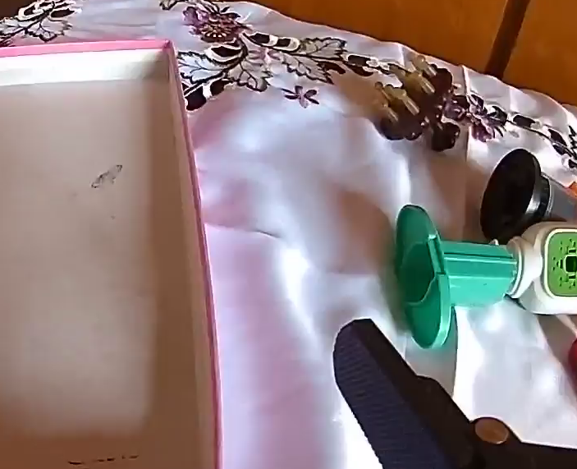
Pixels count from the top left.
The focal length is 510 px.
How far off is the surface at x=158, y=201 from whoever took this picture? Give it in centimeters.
Estimated at 26.7 centimeters.
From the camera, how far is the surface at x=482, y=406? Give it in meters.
The surface at x=482, y=406 sits about 0.233 meters away.
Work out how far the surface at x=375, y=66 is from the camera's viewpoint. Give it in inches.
It's 16.8 inches away.
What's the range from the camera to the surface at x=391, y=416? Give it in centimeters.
9.3 centimeters, roughly.
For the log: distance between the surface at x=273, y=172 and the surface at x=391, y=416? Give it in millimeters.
~224 millimeters
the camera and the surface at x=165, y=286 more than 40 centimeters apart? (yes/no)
no
